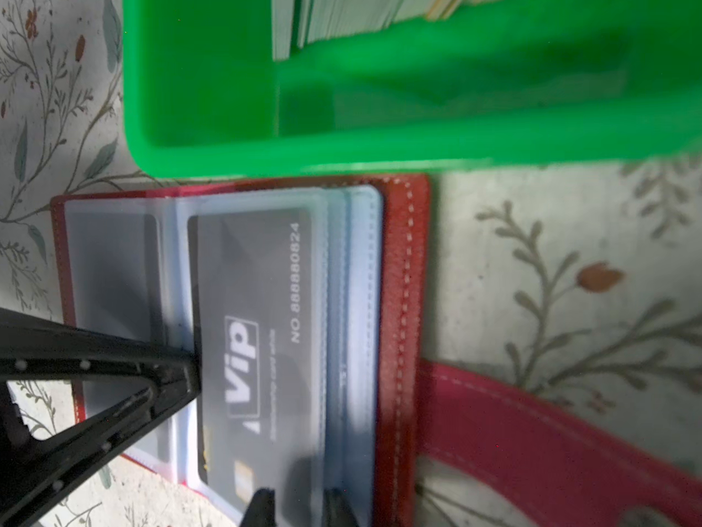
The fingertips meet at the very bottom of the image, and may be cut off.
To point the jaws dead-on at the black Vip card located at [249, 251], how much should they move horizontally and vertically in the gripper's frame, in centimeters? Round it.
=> left: 1, up: 5
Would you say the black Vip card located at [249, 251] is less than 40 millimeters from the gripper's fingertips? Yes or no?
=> no
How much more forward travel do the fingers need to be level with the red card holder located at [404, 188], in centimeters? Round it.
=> 2
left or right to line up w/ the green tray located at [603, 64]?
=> right
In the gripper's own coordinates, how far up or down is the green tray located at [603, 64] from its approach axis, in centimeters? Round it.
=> up: 9
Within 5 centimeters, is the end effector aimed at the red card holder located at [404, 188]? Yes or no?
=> no
